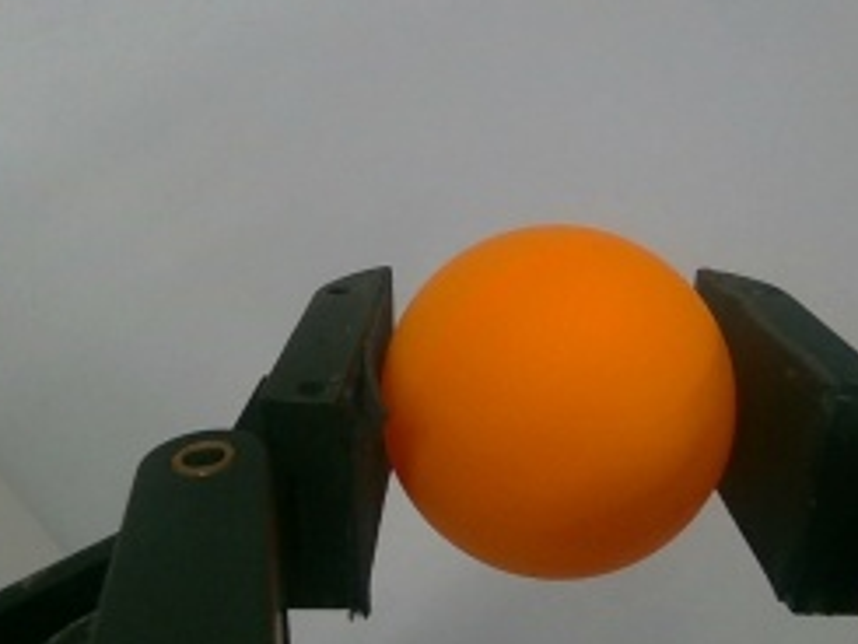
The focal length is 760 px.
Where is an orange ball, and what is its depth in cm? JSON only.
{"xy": [555, 365], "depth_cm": 8.0}
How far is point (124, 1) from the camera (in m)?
0.265
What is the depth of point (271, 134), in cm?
25.1
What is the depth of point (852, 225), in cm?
26.5
